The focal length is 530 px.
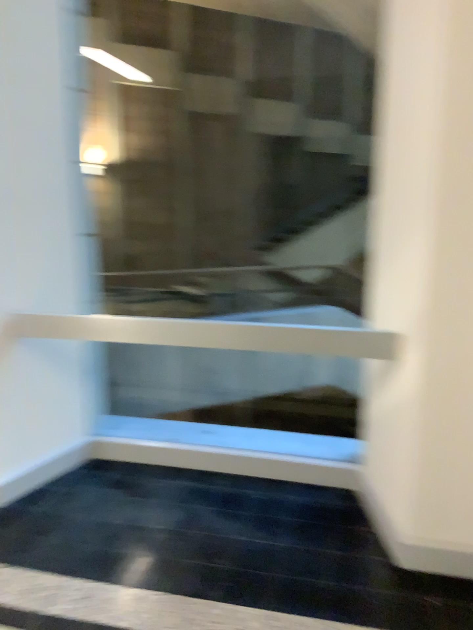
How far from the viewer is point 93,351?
346cm

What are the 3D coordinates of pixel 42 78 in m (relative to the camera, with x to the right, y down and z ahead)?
(-0.98, -1.17, 2.62)

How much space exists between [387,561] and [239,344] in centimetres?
112

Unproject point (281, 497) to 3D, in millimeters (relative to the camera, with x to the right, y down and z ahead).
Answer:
(222, 943, 2695)

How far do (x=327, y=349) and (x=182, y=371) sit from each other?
2.59 m

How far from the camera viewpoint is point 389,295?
2.29m

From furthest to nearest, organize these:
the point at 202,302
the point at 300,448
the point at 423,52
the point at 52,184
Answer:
the point at 202,302, the point at 300,448, the point at 52,184, the point at 423,52

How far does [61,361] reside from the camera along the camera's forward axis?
294cm

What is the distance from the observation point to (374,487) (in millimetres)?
2402

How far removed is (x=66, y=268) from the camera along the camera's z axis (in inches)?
119

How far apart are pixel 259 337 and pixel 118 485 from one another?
1.19 m

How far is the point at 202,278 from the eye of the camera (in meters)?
4.73

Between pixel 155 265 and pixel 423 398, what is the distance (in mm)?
2982

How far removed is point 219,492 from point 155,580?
70 cm

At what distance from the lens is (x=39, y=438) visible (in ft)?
9.30

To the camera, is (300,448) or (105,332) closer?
(105,332)

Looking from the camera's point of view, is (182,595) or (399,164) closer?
(182,595)

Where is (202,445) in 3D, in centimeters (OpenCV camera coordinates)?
(-20, 75, 300)

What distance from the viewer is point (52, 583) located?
209 cm

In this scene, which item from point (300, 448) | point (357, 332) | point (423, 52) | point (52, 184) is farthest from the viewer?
point (300, 448)

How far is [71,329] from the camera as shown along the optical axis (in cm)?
257

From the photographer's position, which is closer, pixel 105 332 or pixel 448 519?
pixel 448 519

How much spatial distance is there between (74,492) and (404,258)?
2009mm
